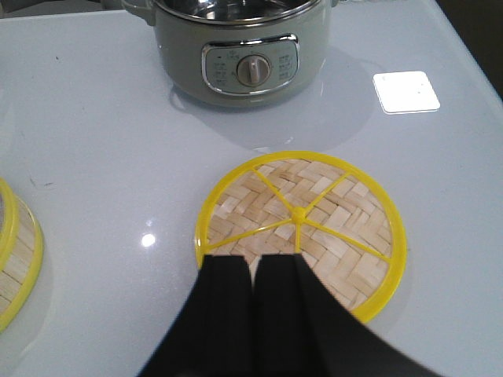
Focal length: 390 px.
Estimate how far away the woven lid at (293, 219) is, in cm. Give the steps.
Physical span ≈ 21.7 cm
Opposite edges: (212, 191), (405, 259)
Apparent span = √((405 − 212)² + (259 − 191)²) = 205 px
Depth = focal length × physical span ÷ apparent span = 390 × 21.7 ÷ 205 = 41.3 cm
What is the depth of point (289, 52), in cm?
46.8
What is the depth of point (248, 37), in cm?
44.5
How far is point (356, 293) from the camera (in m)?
0.366
